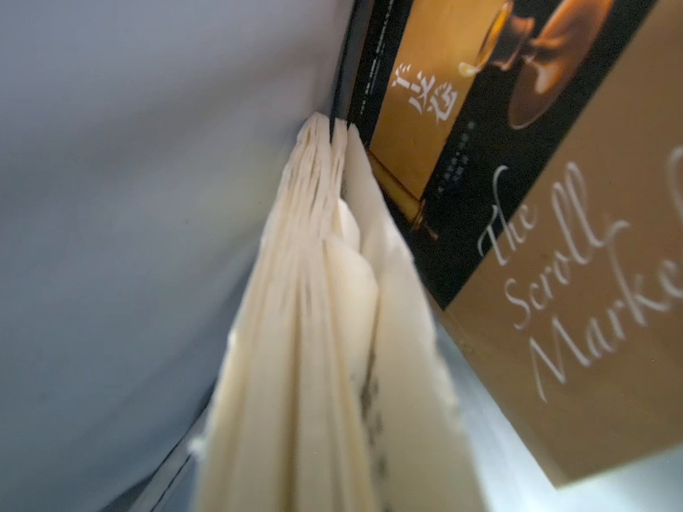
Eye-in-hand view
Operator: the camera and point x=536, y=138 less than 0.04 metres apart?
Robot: No.
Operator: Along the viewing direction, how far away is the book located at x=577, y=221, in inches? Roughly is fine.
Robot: 3 inches from the camera.
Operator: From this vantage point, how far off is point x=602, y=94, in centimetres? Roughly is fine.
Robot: About 7 centimetres.
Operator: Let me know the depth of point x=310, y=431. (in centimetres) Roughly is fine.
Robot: That's 6 centimetres.
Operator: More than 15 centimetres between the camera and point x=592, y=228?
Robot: No.
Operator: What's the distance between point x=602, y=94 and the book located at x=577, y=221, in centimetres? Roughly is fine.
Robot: The distance is about 3 centimetres.
